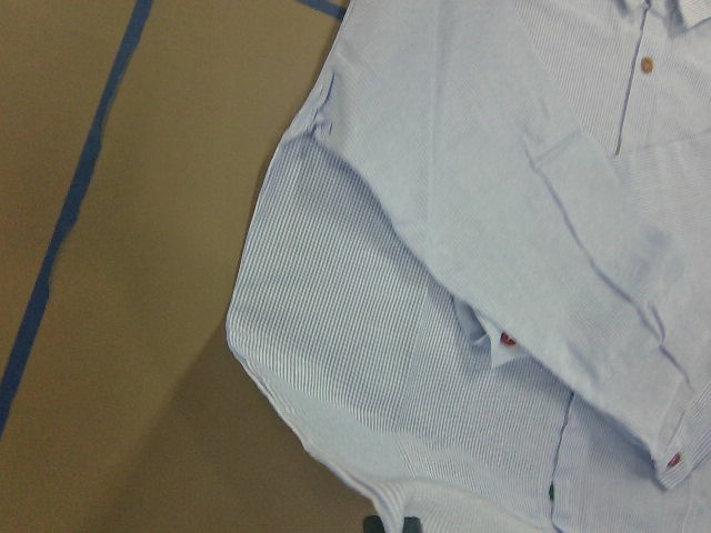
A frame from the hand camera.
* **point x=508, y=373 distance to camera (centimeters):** 38.8
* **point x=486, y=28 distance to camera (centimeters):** 40.2
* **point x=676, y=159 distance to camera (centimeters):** 44.5
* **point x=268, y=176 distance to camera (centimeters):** 35.2
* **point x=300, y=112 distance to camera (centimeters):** 35.7
